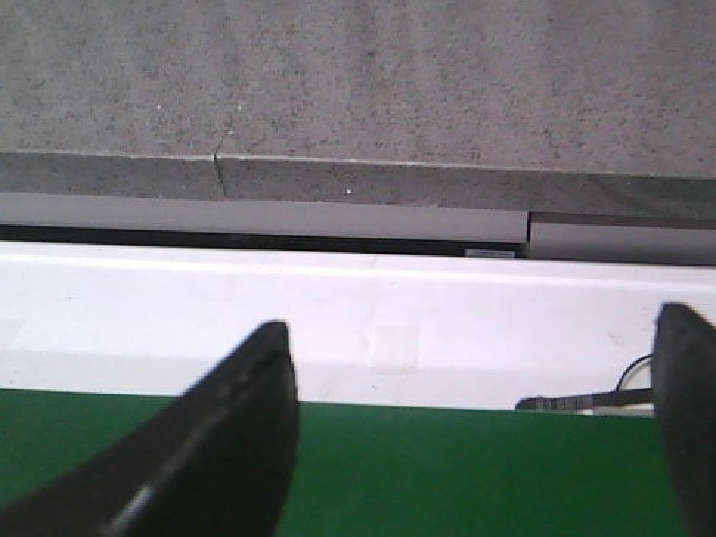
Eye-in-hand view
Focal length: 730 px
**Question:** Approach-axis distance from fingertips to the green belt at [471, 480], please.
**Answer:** 18.3 cm

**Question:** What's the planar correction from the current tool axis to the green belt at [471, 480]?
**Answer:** left by 0.2 cm; down by 19.7 cm

